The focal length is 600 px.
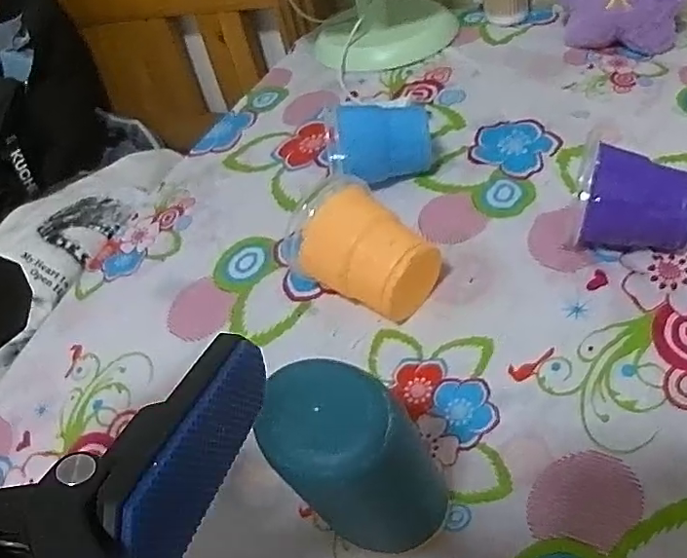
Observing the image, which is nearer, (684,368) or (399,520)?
(399,520)

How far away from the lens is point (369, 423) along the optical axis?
217 mm

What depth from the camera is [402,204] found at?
0.461 metres

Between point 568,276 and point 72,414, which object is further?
point 72,414

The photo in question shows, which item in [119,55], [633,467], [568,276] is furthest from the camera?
[119,55]

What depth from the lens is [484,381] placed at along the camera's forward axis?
0.338 m

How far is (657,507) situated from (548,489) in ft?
0.185

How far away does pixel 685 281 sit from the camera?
33.9 centimetres

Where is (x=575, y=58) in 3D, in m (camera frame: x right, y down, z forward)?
(0.234, -0.225, 0.552)

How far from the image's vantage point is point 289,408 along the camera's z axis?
23.1 cm

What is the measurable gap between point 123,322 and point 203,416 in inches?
15.11

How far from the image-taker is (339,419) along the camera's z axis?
222 mm

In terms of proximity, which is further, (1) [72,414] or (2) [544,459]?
(1) [72,414]

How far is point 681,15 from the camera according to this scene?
0.567 metres

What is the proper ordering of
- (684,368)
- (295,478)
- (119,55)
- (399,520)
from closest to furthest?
(295,478)
(399,520)
(684,368)
(119,55)

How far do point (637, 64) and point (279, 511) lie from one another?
0.519 metres

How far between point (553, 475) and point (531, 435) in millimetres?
27

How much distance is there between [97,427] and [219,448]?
0.331 m

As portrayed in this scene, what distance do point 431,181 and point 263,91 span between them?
27.7cm

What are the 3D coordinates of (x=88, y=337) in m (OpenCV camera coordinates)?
(-0.206, 0.052, 0.449)

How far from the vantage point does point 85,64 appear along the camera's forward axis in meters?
1.018

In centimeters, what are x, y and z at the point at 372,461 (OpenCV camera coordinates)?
(0.8, 6.6, 21.1)

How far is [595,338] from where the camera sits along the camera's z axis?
33.3 cm
